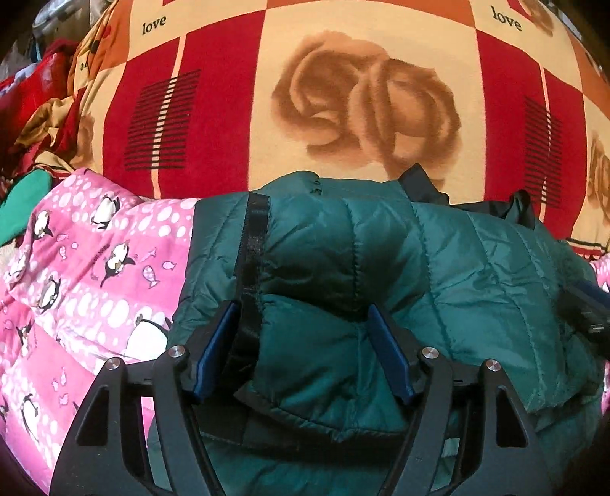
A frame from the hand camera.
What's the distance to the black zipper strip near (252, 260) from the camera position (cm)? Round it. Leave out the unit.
11
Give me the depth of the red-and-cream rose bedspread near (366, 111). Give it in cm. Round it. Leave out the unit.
20
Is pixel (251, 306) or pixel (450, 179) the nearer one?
pixel (251, 306)
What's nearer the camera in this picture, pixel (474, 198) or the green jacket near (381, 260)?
green jacket near (381, 260)
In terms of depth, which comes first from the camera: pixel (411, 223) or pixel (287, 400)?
pixel (287, 400)
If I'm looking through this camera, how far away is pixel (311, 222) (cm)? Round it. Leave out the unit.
11
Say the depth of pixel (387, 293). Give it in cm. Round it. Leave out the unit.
11
